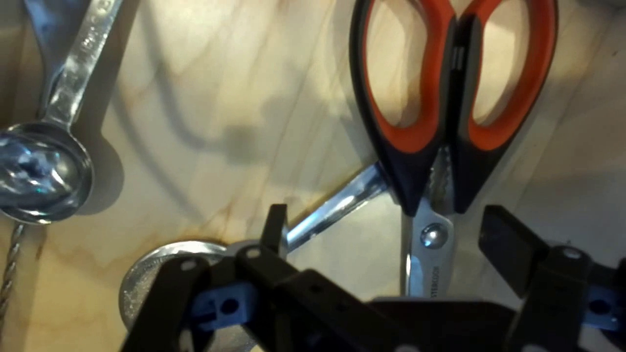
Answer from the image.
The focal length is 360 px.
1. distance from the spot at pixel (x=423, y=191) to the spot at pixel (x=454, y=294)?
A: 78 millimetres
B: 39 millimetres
A
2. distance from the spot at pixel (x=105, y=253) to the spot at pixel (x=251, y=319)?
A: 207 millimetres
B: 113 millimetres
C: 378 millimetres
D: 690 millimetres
B
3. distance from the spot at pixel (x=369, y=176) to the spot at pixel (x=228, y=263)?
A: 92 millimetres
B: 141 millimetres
A
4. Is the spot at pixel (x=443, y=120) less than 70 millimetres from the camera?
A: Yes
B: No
B
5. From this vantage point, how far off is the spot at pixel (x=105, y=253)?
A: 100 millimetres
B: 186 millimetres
B
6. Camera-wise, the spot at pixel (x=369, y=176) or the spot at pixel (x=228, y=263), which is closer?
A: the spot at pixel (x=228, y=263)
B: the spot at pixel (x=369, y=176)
A
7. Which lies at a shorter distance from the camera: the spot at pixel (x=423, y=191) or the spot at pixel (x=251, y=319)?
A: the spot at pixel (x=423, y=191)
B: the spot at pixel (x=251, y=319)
B
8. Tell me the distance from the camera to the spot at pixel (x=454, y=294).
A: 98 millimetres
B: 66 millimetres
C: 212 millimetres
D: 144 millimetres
C
